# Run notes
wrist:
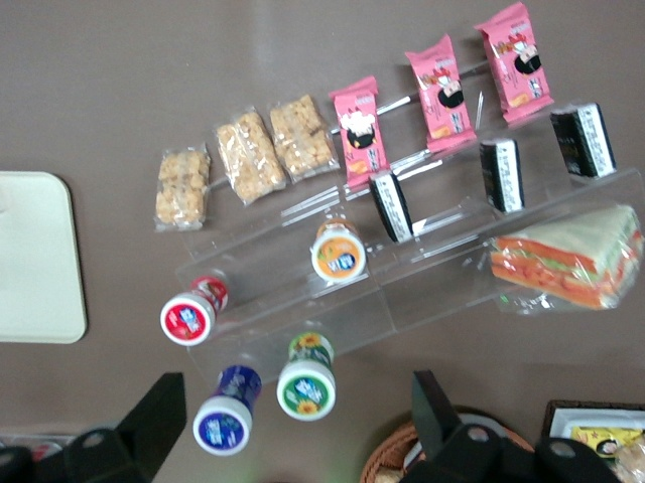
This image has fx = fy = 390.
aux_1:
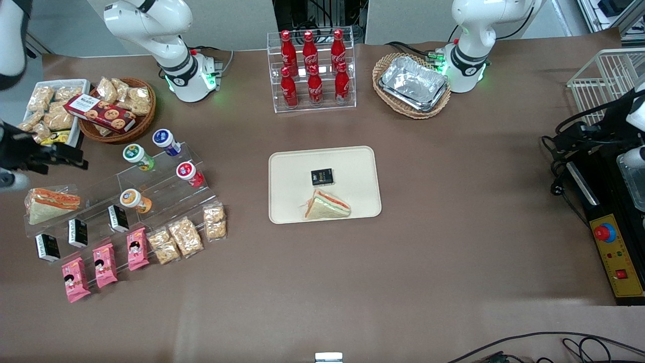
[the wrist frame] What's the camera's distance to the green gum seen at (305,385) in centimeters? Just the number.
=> 36.0
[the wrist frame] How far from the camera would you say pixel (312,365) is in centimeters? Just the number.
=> 36.4
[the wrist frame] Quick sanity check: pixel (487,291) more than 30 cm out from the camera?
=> Yes.
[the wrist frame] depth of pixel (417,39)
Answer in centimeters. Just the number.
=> 49.9
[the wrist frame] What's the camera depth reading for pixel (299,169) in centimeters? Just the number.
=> 49.1
